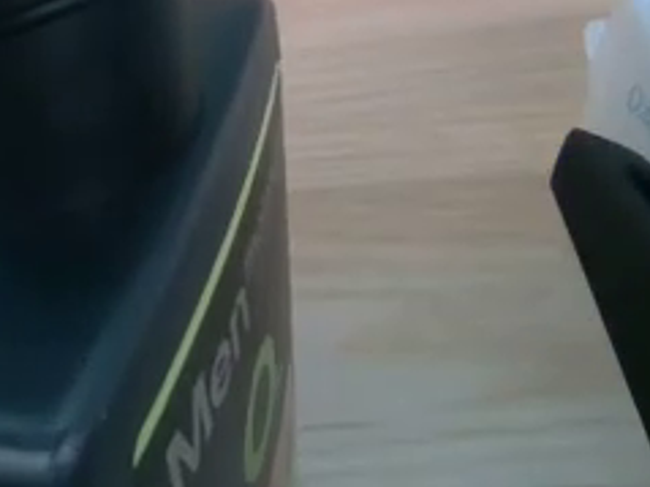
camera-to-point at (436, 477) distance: 16.5 cm
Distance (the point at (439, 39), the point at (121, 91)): 20.6 cm
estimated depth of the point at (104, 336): 5.6 cm
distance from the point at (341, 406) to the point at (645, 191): 7.9 cm
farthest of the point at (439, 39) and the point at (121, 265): The point at (439, 39)
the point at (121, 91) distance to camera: 6.1 cm
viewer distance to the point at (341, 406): 17.4 cm
